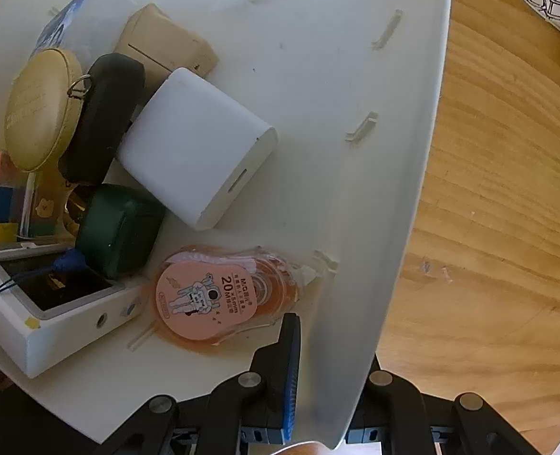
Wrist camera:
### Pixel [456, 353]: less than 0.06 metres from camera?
No

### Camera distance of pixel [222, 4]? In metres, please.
0.158

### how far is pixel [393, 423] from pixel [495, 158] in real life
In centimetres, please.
17.3

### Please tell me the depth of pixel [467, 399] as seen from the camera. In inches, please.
2.1

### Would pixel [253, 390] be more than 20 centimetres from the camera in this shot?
No

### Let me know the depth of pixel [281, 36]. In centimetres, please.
15.1

